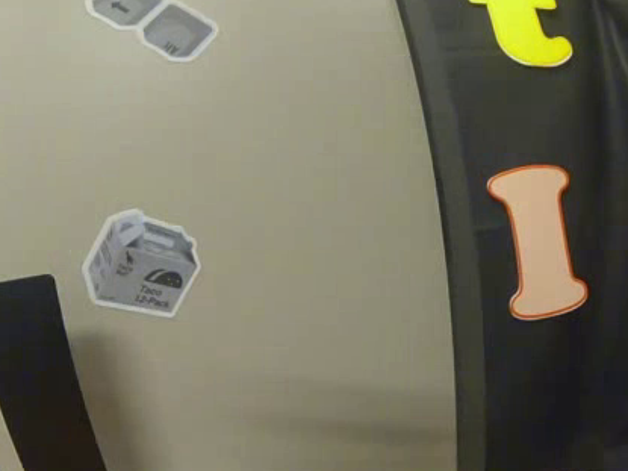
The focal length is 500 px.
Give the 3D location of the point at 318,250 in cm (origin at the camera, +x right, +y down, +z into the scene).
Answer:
(0.2, 0.9, 24.7)

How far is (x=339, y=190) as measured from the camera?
0.250m

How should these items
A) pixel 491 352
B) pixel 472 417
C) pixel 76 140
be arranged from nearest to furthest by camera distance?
1. pixel 76 140
2. pixel 472 417
3. pixel 491 352

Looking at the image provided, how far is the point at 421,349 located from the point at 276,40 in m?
0.209

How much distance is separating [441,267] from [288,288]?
8.6 centimetres

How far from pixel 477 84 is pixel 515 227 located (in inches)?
11.72

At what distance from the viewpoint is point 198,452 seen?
230mm

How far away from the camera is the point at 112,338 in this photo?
0.733 feet

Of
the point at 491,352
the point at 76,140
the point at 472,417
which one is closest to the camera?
the point at 76,140

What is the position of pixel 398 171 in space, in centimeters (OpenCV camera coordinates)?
(4.6, -3.9, 25.6)

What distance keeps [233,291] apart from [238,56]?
141mm

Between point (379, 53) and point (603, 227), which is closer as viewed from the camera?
point (379, 53)

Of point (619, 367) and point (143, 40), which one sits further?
point (619, 367)

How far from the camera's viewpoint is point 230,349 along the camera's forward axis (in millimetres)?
237

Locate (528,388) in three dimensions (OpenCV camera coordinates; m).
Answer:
(0.387, 0.295, 0.759)

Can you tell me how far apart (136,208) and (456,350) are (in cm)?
19.4

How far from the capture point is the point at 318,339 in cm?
24.6

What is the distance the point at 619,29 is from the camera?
778 mm

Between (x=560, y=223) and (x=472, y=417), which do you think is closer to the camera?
(x=472, y=417)

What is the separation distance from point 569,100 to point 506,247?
362 mm

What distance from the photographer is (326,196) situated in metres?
0.249

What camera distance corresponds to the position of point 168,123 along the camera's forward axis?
0.765 feet

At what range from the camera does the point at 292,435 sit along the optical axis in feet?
0.792
